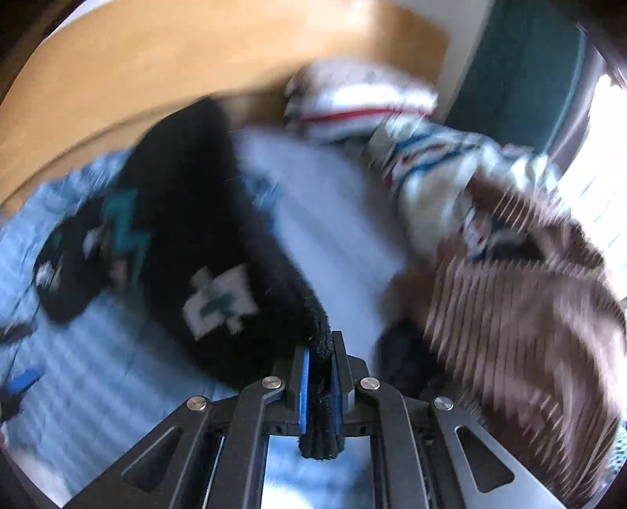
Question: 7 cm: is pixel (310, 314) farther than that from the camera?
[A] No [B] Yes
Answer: [B] Yes

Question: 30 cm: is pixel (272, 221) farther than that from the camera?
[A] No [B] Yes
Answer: [B] Yes

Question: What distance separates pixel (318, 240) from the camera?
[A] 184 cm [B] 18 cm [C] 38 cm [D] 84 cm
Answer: [C] 38 cm

